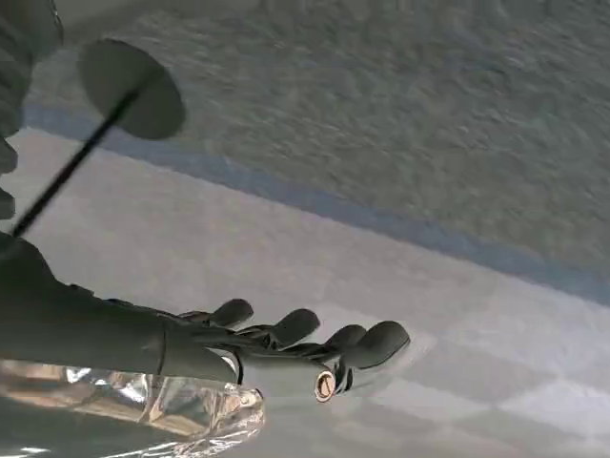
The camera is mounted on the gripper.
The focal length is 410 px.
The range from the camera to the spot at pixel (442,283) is one hundred thirty-eight centimetres.
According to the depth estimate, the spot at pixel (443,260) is one hundred twenty-nine centimetres from the camera.
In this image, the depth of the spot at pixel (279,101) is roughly ninety-nine centimetres.
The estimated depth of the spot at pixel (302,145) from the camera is one hundred seven centimetres.
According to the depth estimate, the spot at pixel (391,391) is two hundred twenty-two centimetres from the camera.
